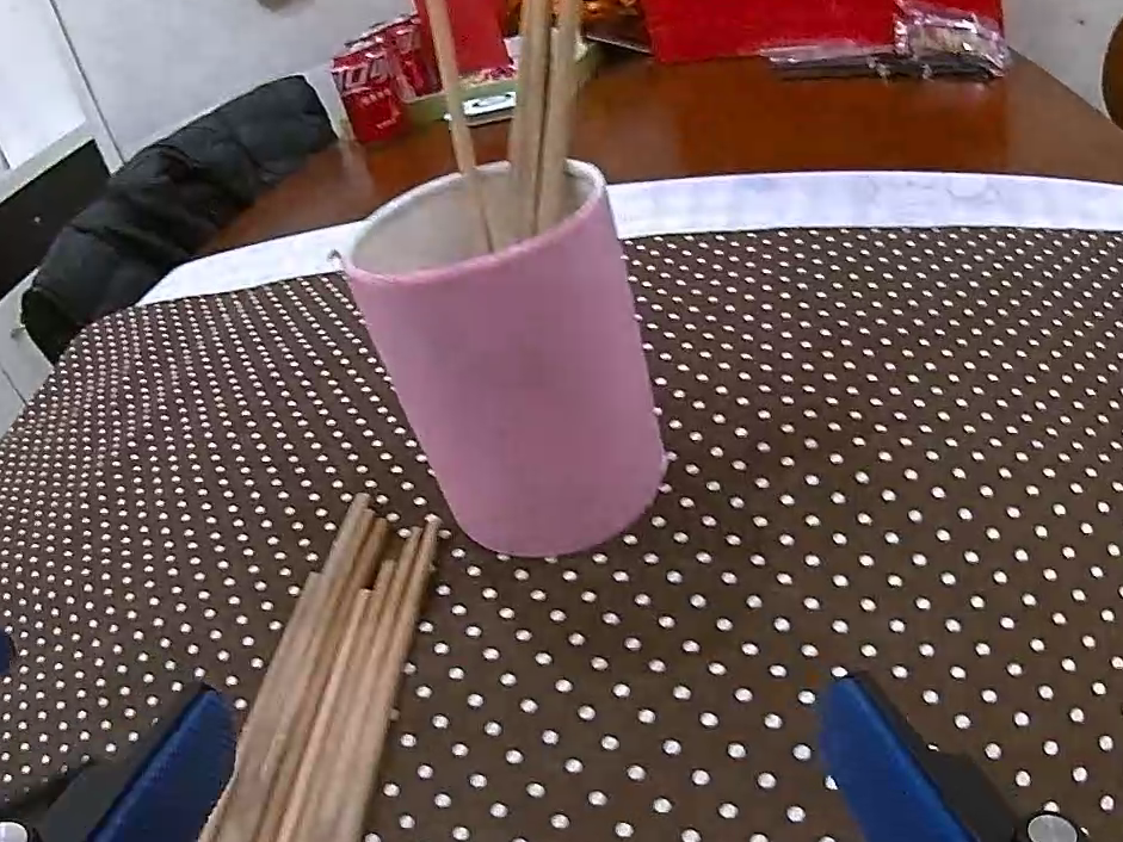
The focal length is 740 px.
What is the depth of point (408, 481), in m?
0.297
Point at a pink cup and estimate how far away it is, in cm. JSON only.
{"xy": [514, 356], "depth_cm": 19.6}
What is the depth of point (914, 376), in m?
0.261
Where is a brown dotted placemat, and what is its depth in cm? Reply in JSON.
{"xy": [1072, 485], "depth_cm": 20.0}
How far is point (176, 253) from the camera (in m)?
0.698
